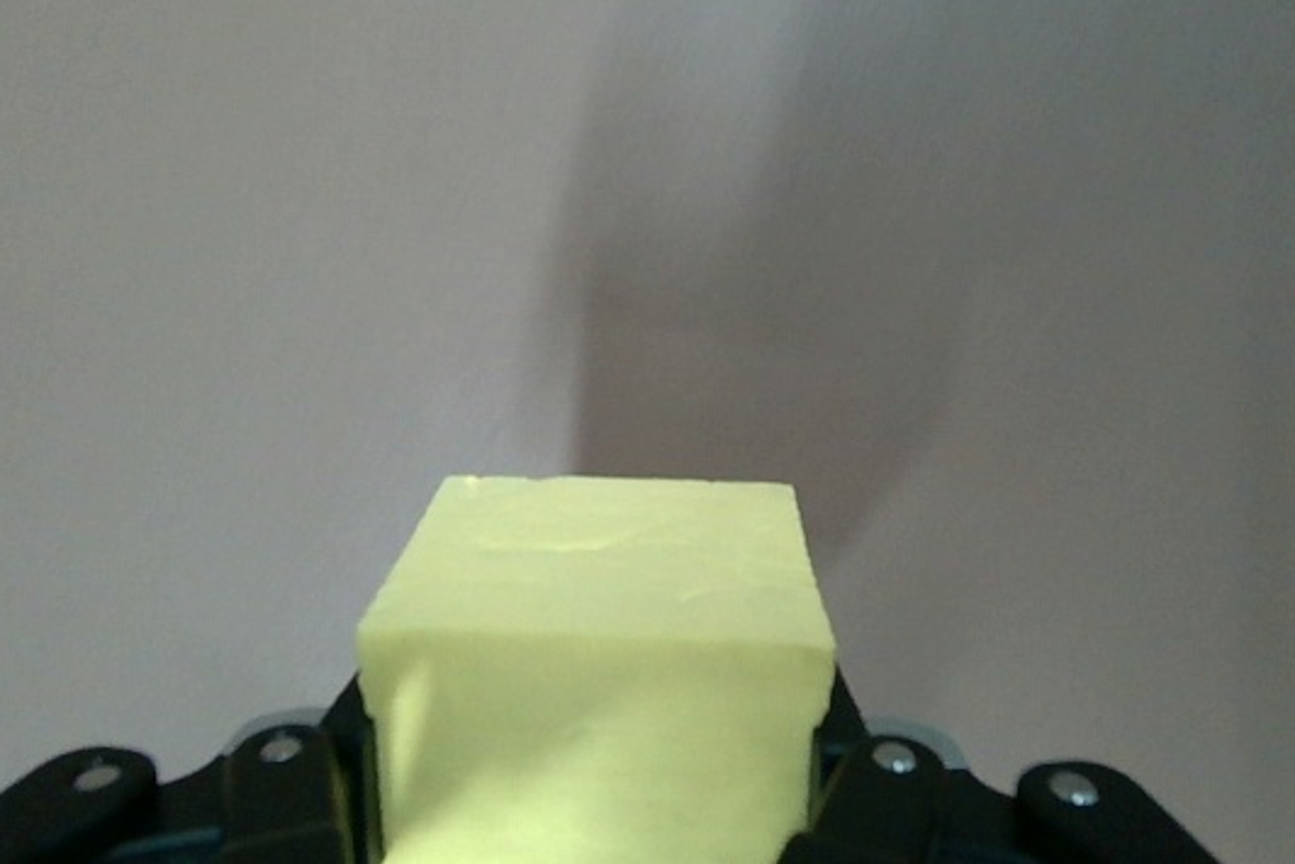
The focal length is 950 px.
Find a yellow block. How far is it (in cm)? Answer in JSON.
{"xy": [597, 655], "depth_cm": 11.9}
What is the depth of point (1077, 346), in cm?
21.9
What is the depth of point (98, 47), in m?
0.229
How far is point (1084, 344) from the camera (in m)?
0.218
